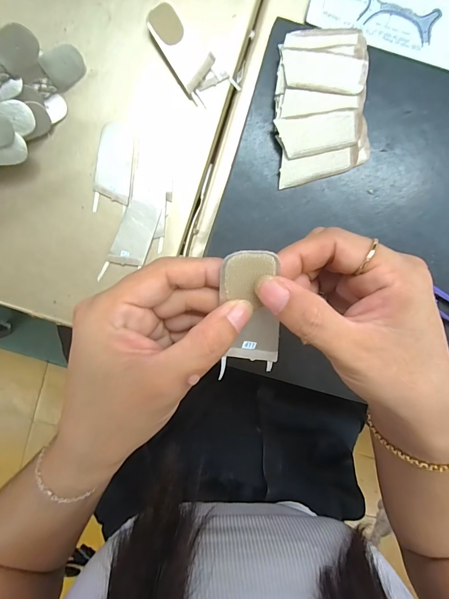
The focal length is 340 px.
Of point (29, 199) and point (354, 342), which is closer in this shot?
point (354, 342)

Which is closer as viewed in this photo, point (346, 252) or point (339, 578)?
point (346, 252)

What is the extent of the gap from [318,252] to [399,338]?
0.179 ft

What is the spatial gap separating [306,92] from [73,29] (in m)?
0.215

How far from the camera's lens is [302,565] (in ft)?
0.681

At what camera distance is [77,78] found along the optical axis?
0.969ft

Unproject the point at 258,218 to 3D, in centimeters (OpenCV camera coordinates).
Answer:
(3.1, -7.3, 30.1)

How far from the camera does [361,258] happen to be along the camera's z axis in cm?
16.0

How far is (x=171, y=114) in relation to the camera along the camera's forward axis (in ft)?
1.003

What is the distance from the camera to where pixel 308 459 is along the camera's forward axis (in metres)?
0.387

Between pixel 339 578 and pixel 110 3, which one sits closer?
pixel 339 578

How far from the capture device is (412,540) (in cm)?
27.9

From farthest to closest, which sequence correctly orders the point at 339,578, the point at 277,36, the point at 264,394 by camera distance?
the point at 264,394, the point at 277,36, the point at 339,578

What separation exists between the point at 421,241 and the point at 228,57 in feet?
0.791

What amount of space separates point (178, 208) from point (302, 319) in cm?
20.6

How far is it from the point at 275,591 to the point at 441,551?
153mm

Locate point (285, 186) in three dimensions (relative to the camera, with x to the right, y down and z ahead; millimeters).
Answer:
(54, -99, 294)

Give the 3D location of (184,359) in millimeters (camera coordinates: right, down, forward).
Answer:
(-18, 27, 153)

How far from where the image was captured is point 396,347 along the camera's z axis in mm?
156

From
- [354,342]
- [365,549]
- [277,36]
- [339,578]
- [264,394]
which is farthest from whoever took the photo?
[264,394]

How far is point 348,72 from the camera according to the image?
26.6 cm

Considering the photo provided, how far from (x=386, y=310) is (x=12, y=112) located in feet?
1.047

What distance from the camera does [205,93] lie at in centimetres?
30.3
